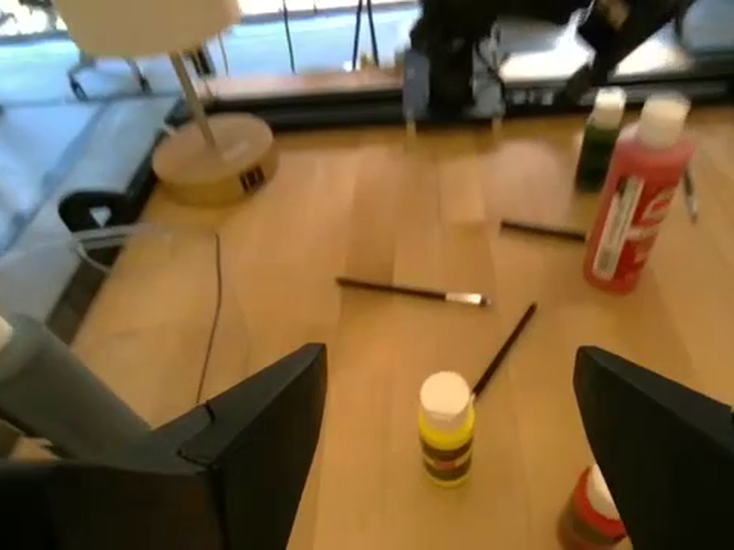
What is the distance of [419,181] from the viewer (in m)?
0.555

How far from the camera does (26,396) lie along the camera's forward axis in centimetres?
27.7

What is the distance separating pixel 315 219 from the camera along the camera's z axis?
533mm

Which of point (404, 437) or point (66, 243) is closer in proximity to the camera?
point (404, 437)

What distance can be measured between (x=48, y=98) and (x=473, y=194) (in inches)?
118.17

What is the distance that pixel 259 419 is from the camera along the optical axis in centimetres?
7.2

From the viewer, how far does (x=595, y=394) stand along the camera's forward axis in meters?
0.093

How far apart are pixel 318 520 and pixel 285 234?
11.32 inches

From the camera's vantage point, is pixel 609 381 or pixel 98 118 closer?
pixel 609 381

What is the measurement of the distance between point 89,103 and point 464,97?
266.5 centimetres

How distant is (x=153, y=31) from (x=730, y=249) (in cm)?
55.3

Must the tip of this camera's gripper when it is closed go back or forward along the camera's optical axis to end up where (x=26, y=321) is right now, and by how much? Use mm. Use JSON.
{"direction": "forward", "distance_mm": 175}

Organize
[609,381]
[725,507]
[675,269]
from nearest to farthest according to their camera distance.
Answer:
[725,507]
[609,381]
[675,269]

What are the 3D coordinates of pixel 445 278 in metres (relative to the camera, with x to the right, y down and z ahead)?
(0.073, 0.004, 0.453)

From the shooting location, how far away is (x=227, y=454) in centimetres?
6.3

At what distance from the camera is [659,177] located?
12.93 inches

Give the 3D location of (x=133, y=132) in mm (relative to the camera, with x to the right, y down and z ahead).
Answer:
(-1092, -673, 2411)

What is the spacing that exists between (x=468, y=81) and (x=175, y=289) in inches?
16.22

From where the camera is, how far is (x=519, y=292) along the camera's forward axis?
430 millimetres

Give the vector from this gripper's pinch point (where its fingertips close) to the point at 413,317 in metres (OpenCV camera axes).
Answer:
(0.023, 0.016, 0.320)

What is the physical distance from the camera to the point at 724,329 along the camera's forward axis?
37.6 cm

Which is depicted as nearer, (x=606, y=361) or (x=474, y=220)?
(x=606, y=361)

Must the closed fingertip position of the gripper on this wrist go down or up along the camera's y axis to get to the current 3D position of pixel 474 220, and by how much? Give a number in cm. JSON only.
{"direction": "up", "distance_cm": 7.6}

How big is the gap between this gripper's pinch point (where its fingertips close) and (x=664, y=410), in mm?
46

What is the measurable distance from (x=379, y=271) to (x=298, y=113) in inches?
11.75

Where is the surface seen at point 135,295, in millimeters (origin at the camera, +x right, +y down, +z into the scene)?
(-220, 20, 489)

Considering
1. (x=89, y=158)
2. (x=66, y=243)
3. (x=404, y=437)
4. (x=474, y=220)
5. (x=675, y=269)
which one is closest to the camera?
(x=404, y=437)
